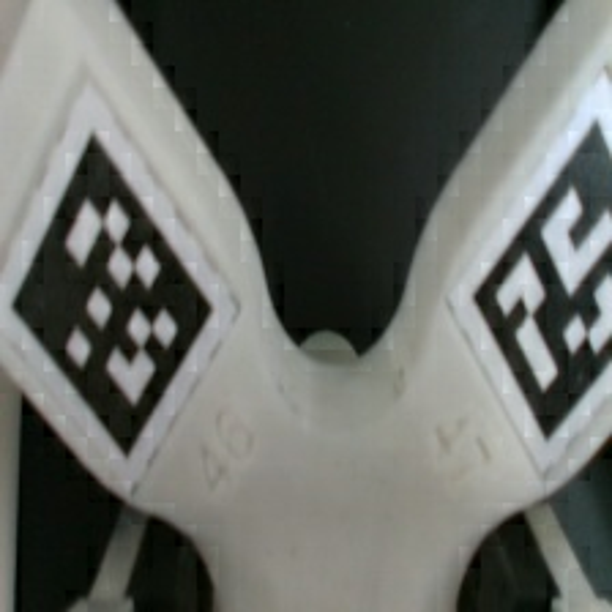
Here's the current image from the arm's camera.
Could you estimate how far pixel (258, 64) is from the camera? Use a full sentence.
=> The photo places pixel (258, 64) at a depth of 12.0 cm.
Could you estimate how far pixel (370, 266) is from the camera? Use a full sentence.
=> The photo places pixel (370, 266) at a depth of 11.5 cm.
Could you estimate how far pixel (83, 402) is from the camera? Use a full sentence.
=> The photo places pixel (83, 402) at a depth of 6.2 cm.
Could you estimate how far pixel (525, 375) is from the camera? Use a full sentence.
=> The photo places pixel (525, 375) at a depth of 6.3 cm.
